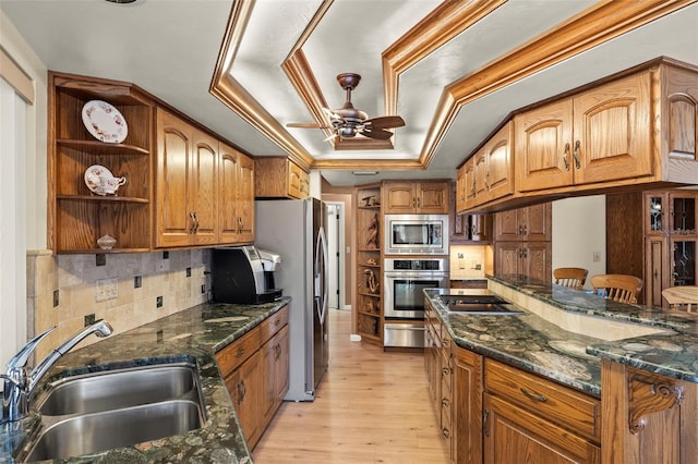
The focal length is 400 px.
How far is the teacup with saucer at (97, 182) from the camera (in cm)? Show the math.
Endpoints: (98, 165), (98, 195)
Real span ≈ 14.4 cm
Apparent span = 195 - 165 = 30 px
Distance from the camera = focal length * real span / apparent span = 400 * 14.4 / 30 = 192.0 cm
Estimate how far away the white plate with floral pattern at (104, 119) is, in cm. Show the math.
Endpoints: (82, 121), (126, 121)
Real span ≈ 21.2 cm
Apparent span = 126 - 82 = 44 px
Distance from the camera = focal length * real span / apparent span = 400 * 21.2 / 44 = 192.7 cm
